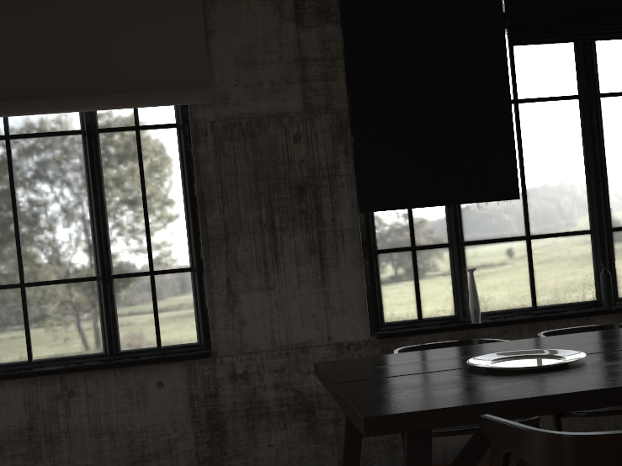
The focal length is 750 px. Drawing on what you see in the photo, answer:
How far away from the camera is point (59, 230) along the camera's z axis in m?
5.30

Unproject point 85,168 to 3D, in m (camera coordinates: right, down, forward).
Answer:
(-1.59, -0.45, 5.34)

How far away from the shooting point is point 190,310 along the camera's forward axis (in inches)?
211

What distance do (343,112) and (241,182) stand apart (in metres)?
0.90

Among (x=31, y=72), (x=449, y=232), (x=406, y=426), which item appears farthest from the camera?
(x=449, y=232)

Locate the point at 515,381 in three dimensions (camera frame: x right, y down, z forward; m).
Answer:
(0.81, 0.59, 2.91)

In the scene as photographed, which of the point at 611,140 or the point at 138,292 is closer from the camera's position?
the point at 138,292

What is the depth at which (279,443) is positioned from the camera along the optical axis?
5.27 m

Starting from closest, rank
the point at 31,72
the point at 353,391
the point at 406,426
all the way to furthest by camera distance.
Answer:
the point at 406,426 < the point at 353,391 < the point at 31,72

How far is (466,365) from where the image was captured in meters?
3.46

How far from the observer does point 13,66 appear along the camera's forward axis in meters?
5.19

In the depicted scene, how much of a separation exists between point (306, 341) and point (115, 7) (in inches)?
105

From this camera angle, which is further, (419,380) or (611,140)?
(611,140)

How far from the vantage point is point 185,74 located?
530 centimetres

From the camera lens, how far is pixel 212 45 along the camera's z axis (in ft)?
17.6

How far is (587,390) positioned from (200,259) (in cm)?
329

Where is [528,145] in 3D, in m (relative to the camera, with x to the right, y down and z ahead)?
(1.65, -0.66, 5.68)

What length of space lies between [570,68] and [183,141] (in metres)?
2.97

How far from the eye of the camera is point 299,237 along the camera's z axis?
17.6 feet

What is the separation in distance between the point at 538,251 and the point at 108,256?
3.18 meters

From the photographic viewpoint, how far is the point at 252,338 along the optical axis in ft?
17.4

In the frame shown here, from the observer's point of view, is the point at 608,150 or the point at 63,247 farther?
the point at 608,150

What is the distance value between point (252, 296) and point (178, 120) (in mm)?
1362
